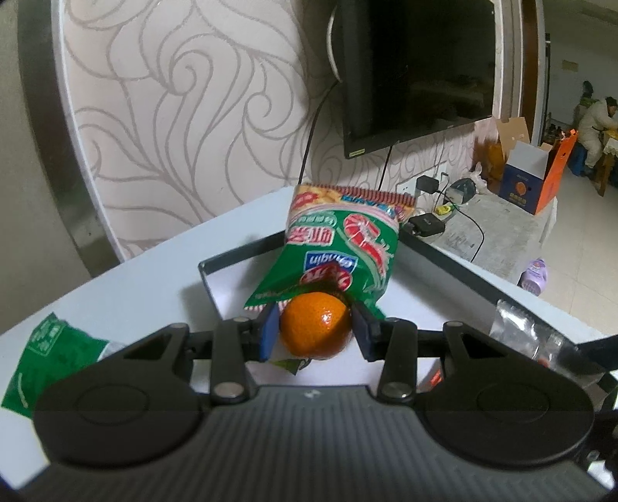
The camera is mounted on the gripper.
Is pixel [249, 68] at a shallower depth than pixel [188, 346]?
No.

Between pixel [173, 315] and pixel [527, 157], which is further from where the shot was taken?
It's pixel [527, 157].

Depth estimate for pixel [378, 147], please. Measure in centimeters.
Estimated at 58.8 cm.

